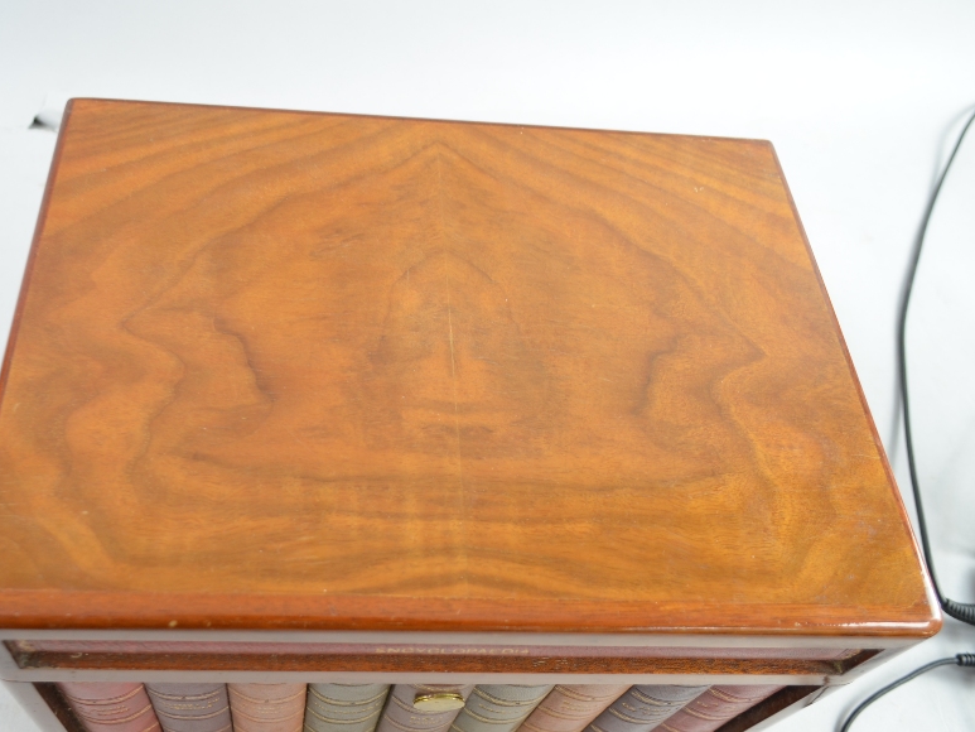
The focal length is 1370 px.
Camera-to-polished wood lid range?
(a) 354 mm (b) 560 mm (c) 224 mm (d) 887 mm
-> b
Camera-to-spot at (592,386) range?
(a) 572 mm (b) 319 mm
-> a
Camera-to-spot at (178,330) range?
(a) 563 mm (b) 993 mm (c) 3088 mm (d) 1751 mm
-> a
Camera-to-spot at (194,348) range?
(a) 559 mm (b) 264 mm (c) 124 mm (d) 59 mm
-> a
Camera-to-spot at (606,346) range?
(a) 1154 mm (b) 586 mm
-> b
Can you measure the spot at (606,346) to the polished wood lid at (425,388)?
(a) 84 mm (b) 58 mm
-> a
